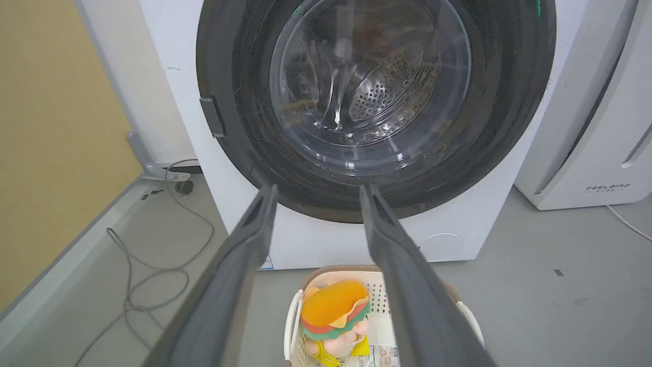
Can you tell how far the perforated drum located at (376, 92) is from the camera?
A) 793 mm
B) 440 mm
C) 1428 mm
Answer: B
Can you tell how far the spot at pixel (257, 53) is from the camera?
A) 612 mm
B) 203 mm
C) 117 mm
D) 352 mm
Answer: D
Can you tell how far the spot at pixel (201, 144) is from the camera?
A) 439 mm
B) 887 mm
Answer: A
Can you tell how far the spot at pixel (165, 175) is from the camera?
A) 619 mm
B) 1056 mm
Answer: B
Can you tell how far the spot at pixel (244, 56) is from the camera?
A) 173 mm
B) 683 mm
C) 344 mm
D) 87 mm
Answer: C
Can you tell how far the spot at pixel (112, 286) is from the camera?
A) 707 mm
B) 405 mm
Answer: A
